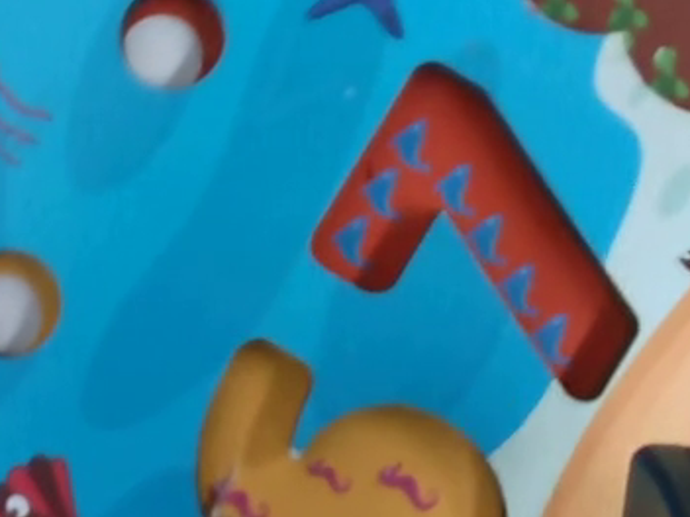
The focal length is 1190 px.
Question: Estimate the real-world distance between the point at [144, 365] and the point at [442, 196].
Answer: The point at [144, 365] and the point at [442, 196] sit about 4.4cm from each other.

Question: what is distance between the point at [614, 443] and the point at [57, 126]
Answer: The estimated distance from the point at [57, 126] to the point at [614, 443] is 8.0cm.

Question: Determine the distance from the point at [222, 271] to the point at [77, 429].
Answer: As the crow flies, the point at [222, 271] to the point at [77, 429] is 2.7cm.

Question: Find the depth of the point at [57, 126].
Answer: The camera depth at the point at [57, 126] is 14.7cm.

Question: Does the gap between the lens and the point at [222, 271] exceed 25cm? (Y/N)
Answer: N

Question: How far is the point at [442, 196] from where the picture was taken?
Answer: The point at [442, 196] sits 15.5cm from the camera.

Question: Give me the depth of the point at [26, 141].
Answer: The camera depth at the point at [26, 141] is 14.7cm.

